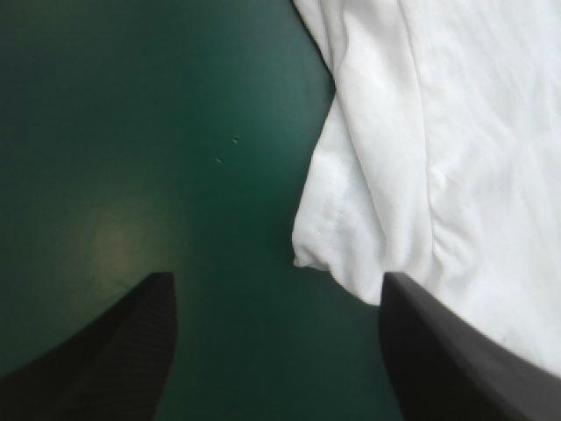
how much to nudge the hand left or right for the white T-shirt at (x=433, y=184) Right by 7.2 cm
How far in front of the end effector tip, along its axis, is the white T-shirt at (x=433, y=184)? Roughly 8.9 cm
wrist cam: the white T-shirt at (x=433, y=184) above or below the jaws' center line, how far Up by 0.2 cm
